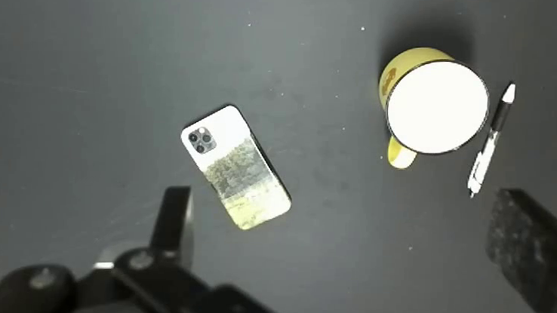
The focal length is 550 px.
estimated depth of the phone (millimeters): 657
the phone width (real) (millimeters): 74
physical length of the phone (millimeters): 150
